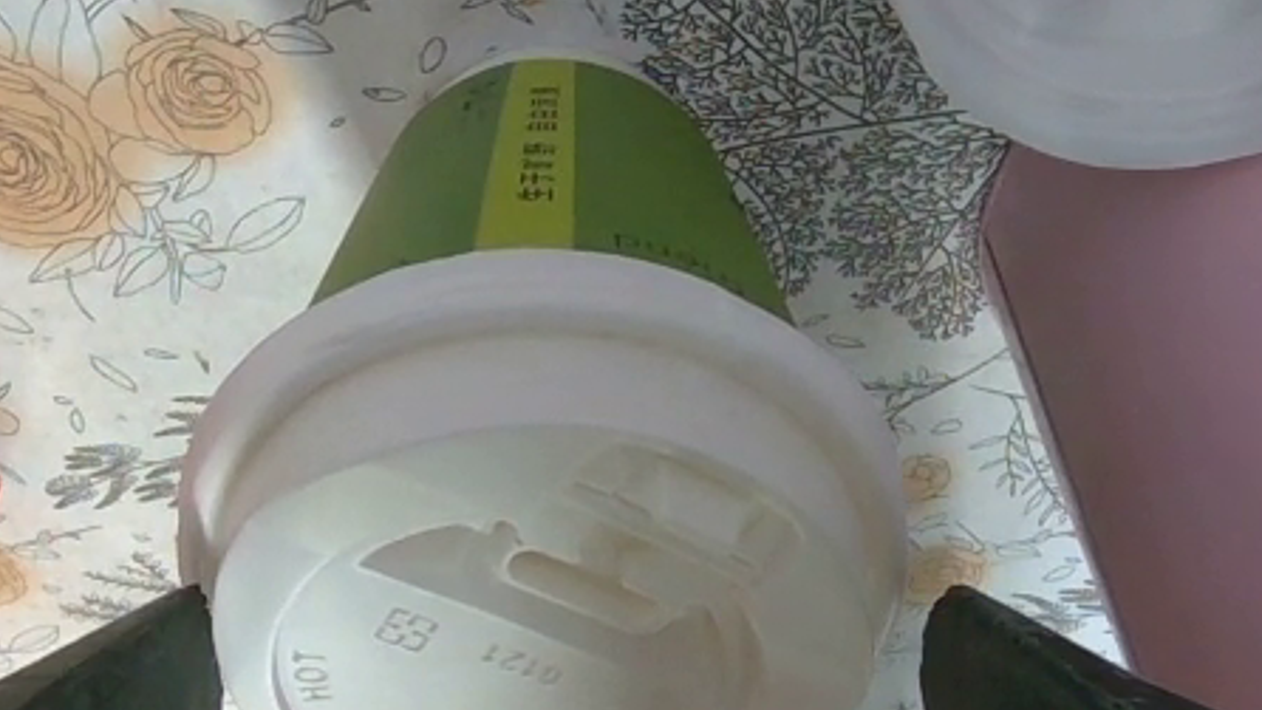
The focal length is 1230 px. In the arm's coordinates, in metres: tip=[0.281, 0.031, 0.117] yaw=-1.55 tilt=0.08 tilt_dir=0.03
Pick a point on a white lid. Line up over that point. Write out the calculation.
White lid: at (541, 510)
Going straight down, the gripper lands at: (568, 605)
Gap right in the picture: about -0.003 m
Gap up in the picture: about 0.023 m
Picture right, in the arm's axes = (cos(yaw), sin(yaw)) = (cos(-1.55), sin(-1.55)) = (0.021, -1.000)
Picture up, in the arm's axes = (-sin(yaw), cos(yaw)) = (1.000, 0.021)
Move = gap right * picture right + gap up * picture up = -0.003 * (0.021, -1.000) + 0.023 * (1.000, 0.021) = (0.023, 0.003) m
Goal = tip + move = (0.281, 0.031) + (0.023, 0.003) = (0.304, 0.034) m
Length of the move = sqrt(0.023^2 + 0.003^2) = 0.023 m
Lined up before moving (within 0.02 m)? 0.023 >= 0.02, so no
